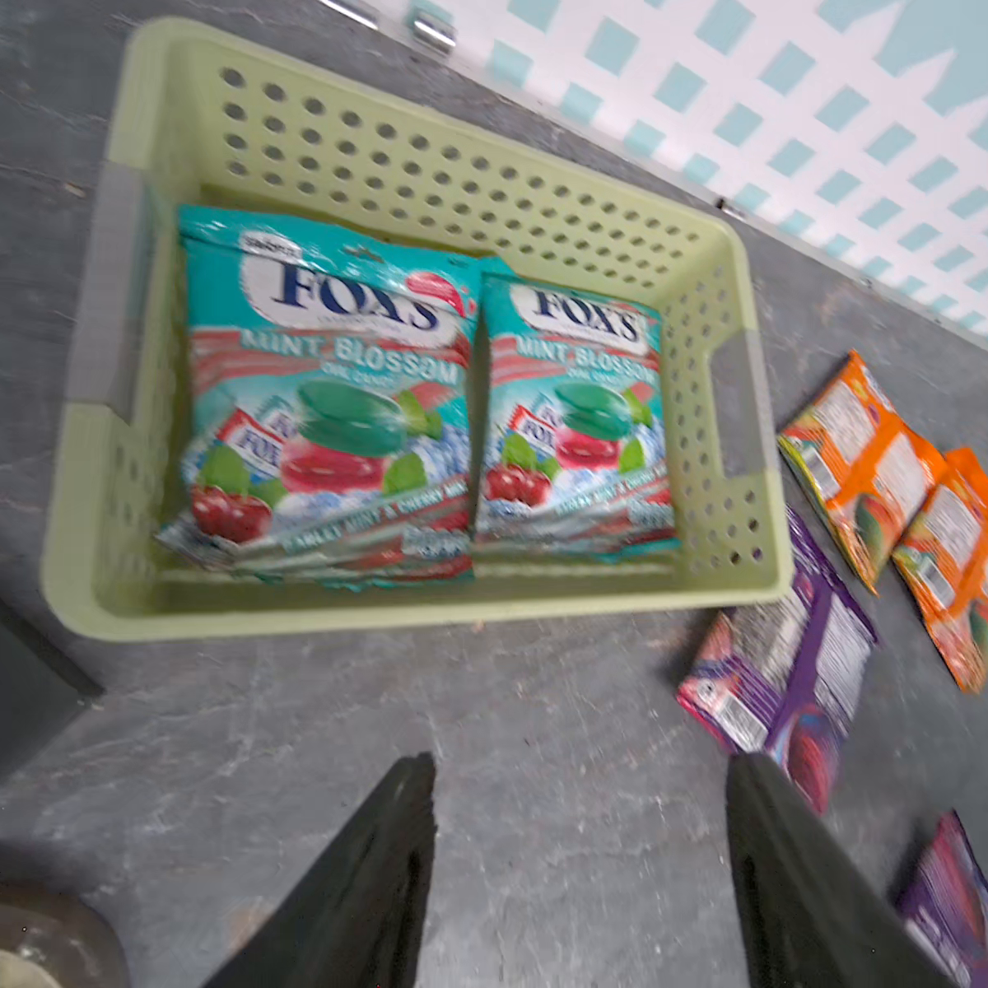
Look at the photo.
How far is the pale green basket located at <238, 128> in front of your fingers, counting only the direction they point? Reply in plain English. To be level with the pale green basket located at <238, 128>, the gripper must still advance 8.6 inches.
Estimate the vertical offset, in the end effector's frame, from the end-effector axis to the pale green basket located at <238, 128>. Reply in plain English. Aligning the fingers with the pale green basket located at <238, 128>, as seen in the wrist camera, takes a vertical move of 4.2 inches up.
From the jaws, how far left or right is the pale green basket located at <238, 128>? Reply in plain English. The side offset from the fingertips to the pale green basket located at <238, 128> works out to 5.7 inches left.
